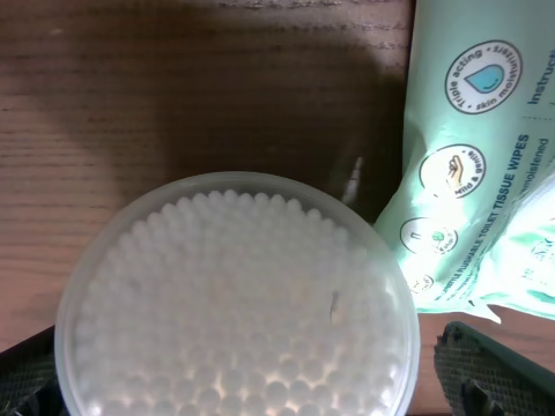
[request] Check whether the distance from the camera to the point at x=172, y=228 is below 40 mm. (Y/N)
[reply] N.
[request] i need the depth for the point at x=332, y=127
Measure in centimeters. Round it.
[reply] Approx. 10 cm.
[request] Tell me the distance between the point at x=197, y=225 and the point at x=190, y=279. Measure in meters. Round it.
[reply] Approx. 0.01 m.
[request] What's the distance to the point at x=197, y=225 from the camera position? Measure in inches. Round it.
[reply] Approx. 3 in.
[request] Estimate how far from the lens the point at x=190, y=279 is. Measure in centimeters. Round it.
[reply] Approx. 8 cm.
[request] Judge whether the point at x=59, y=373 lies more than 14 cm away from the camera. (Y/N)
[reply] N.
